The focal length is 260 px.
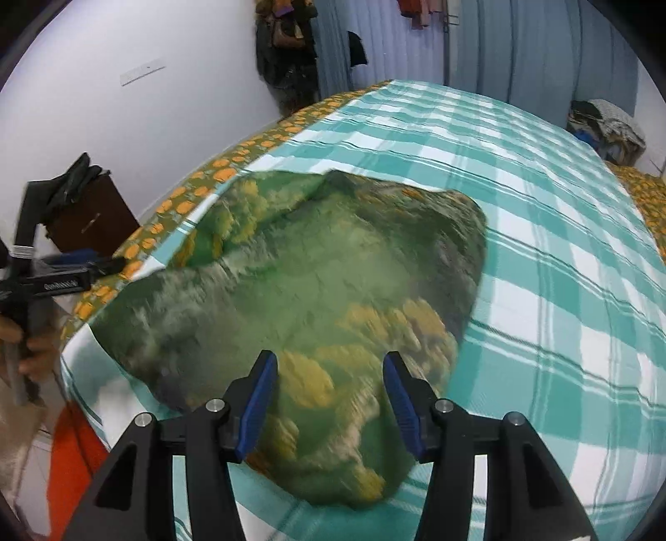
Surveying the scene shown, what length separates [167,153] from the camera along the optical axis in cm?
132.3

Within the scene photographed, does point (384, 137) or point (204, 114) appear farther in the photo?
point (204, 114)

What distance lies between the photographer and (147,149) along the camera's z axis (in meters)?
1.164

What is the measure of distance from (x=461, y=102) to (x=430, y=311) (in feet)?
3.787

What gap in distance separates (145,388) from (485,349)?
1.215 feet

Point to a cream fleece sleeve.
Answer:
(12, 420)

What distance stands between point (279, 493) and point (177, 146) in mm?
1970

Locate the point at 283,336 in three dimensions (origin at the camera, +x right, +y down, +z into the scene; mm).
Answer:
(-26, 27, 138)

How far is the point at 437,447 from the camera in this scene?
60 millimetres

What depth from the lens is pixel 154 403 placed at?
0.209 m

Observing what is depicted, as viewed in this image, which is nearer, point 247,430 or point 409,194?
point 247,430

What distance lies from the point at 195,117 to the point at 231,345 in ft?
6.560

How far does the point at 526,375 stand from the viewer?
0.612 feet

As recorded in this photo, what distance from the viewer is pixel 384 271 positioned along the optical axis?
0.567 ft

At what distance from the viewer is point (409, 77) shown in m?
2.057

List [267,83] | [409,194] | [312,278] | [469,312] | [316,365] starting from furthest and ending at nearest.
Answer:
1. [267,83]
2. [409,194]
3. [469,312]
4. [312,278]
5. [316,365]

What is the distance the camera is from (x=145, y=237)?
39.7 cm

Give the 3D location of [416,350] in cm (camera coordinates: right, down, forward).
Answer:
(5.5, 4.0, 15.2)
